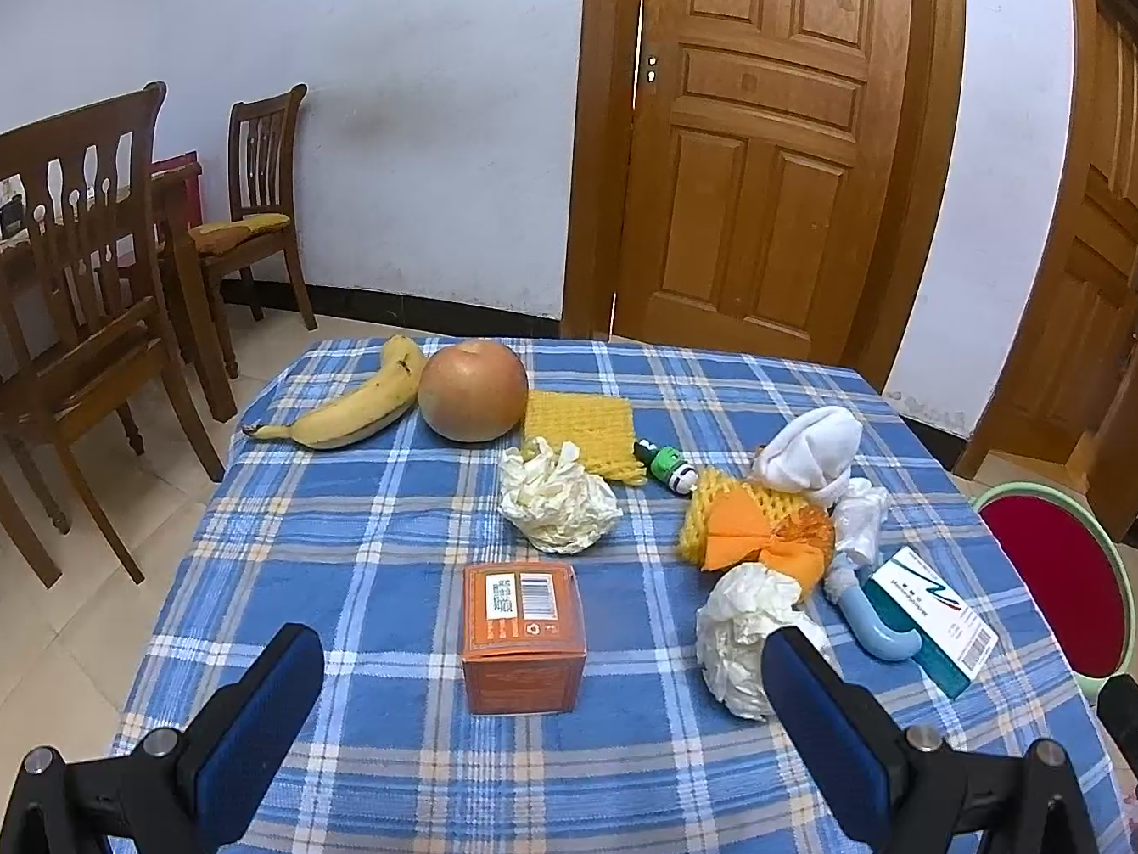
Prompt: Horizontal position check: is the white cloth @ <809, 458> right or left of the orange box @ <521, 612> in the image?
Response: right

Prompt: Is the width of the orange box @ <521, 612> under 0.08 metres? (Y/N)
Response: Y

Prompt: Does the banana lie farther from the camera than the orange box @ <521, 612>, or closer to it?
Response: farther

Prompt: For the orange box @ <521, 612> to reach the banana, which vertical direction in the image does it need to move?
Response: up

Prompt: Which side of the image would the small green bottle move toward on its way to the banana, the left or the right?
Response: left

Prompt: In comparison to the small green bottle, how is the orange box @ <521, 612> placed relative to the camera: closer or farther?
Response: closer

Prompt: Measured from the orange box @ <521, 612>, is the white cloth @ <809, 458> up or down in the camera frame?
Response: up

